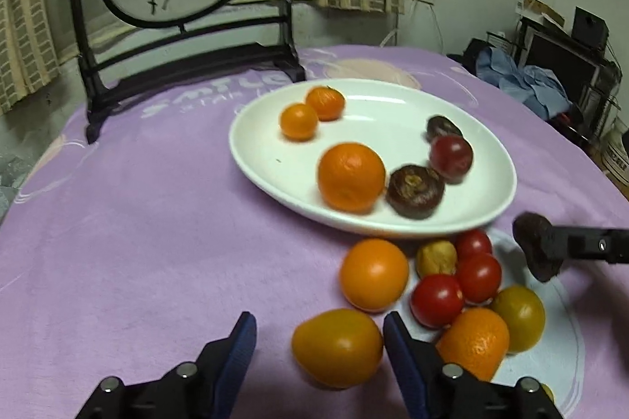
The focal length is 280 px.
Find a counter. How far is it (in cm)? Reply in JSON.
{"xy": [138, 252], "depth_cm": 16.7}
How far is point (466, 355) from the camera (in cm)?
10.0
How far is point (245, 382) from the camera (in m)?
0.123
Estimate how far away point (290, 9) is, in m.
0.327
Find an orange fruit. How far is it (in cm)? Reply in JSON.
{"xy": [338, 347], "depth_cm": 10.7}
